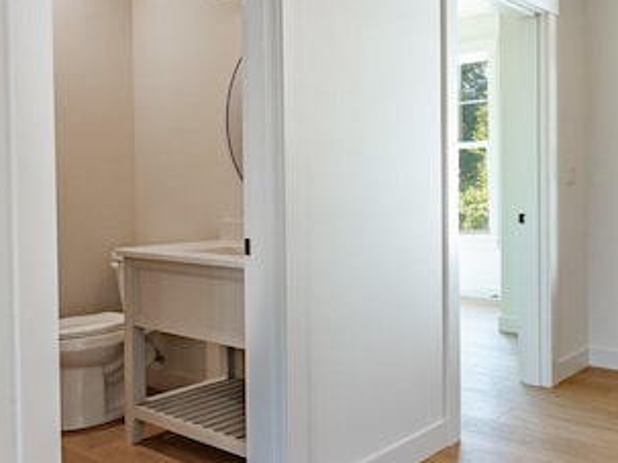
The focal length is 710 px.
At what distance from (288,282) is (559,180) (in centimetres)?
205

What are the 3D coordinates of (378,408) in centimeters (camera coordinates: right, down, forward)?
(26, 63, 254)

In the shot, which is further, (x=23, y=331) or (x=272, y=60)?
(x=272, y=60)

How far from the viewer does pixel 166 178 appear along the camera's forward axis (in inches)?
151

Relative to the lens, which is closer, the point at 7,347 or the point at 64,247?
the point at 7,347

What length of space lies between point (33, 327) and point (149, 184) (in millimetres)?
2383

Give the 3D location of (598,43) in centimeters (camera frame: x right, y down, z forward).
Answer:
(167, -108, 384)

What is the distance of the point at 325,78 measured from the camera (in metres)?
2.26

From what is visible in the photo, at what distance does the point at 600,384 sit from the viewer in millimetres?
3615

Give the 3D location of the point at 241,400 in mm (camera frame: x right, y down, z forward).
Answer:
(-267, 701, 3035)

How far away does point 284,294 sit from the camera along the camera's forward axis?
2.17 metres

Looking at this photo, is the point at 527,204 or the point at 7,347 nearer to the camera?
the point at 7,347

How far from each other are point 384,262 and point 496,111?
4.08m

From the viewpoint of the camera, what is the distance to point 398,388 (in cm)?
263

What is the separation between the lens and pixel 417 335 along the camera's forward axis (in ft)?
8.85

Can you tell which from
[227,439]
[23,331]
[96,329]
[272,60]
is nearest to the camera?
[23,331]

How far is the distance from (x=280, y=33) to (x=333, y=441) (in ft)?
4.33

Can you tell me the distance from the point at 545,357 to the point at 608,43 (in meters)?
1.80

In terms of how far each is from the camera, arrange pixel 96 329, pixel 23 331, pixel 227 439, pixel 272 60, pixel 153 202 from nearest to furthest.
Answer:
1. pixel 23 331
2. pixel 272 60
3. pixel 227 439
4. pixel 96 329
5. pixel 153 202

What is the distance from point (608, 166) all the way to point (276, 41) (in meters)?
2.50

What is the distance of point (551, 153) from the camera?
11.5ft

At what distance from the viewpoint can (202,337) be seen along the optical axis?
2786 mm

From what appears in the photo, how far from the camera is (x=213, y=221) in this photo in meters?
3.59
